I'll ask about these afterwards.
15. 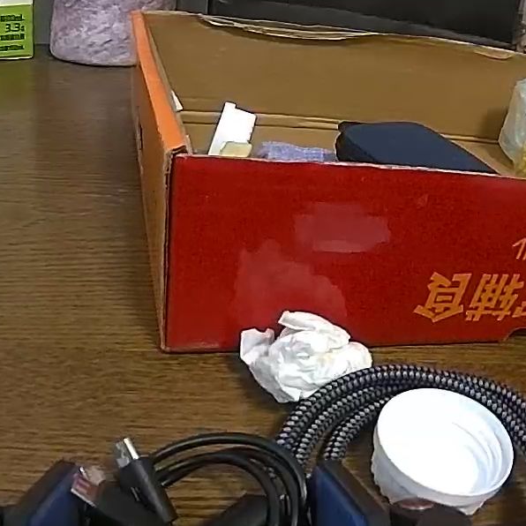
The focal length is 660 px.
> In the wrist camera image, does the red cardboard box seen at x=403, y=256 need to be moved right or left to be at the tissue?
Left.
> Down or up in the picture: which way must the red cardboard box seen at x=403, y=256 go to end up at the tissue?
Down.
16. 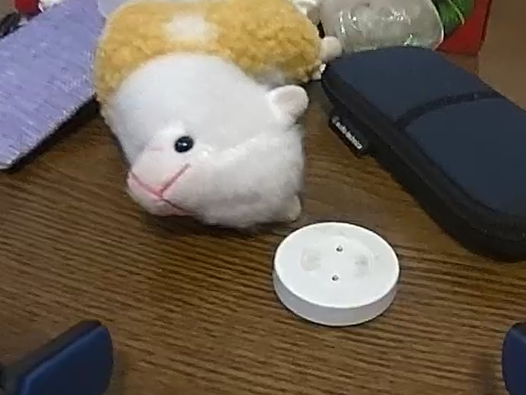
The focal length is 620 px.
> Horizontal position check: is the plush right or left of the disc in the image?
Left.
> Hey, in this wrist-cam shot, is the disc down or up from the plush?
Down.
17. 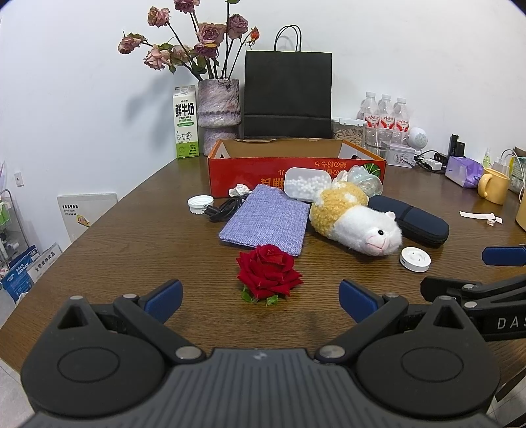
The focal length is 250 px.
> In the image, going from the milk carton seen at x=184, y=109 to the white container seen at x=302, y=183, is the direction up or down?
Down.
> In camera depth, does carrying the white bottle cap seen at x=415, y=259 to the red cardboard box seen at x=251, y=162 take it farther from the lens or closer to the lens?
Farther.
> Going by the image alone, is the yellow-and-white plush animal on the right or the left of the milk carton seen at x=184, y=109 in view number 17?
Right.
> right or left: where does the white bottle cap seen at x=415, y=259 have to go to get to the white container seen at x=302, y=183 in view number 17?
Left.
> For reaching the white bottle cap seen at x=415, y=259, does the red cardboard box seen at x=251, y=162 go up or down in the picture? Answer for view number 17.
Down.
